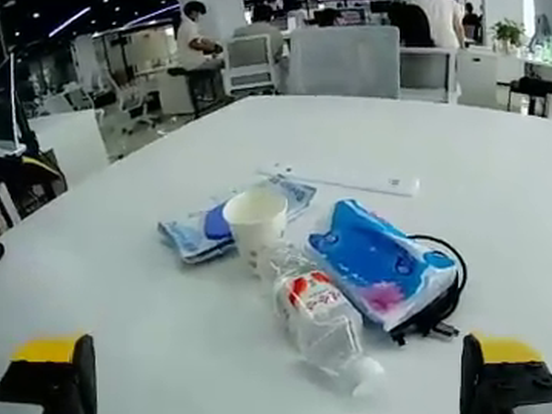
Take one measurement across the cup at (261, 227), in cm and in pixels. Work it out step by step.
Physical size ≈ 6.3 cm
Edge pixels: (235, 239), (287, 217)
Size in pixels = √((287 - 235)² + (239 - 217)²) = 56 px
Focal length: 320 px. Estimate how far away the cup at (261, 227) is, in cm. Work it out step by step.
Distance from the camera = focal length × physical size / size in pixels = 320 × 6.3 / 56 = 36.0 cm
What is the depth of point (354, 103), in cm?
102.3
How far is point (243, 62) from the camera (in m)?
2.880
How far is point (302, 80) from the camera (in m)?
1.317
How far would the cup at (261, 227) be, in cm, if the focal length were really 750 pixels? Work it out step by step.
Distance from the camera = focal length × physical size / size in pixels = 750 × 6.3 / 56 = 84.4 cm
